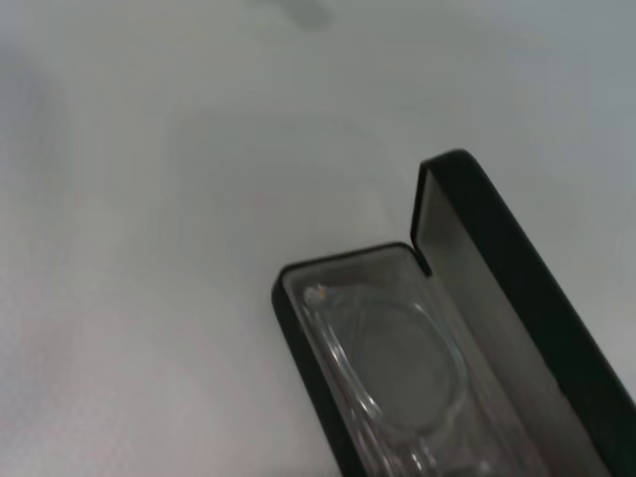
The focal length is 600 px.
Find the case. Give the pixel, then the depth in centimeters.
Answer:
(298, 332), 20.4 centimeters

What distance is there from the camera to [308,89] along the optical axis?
0.925 feet

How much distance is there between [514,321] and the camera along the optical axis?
172 mm

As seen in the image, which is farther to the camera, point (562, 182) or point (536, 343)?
point (562, 182)

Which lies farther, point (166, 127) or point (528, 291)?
point (166, 127)

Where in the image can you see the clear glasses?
(397,364)

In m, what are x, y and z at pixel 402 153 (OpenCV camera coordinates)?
(0.037, -0.040, 0.281)

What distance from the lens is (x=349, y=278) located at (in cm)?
21.8

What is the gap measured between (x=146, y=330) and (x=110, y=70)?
0.12 m

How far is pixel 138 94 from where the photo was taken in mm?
245

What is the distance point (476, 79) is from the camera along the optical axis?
1.093 feet

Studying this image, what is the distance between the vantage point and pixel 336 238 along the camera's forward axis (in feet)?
0.79

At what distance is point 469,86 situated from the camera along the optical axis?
32.7cm

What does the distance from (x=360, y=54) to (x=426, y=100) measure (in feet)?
0.14

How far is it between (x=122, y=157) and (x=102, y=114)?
2.1 centimetres

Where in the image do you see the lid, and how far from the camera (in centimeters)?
(516, 258), 17.3 centimeters

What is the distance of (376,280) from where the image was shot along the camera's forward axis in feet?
0.73

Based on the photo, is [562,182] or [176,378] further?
[562,182]

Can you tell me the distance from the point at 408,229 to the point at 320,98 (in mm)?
77

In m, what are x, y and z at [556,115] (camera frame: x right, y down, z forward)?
(0.131, -0.070, 0.341)
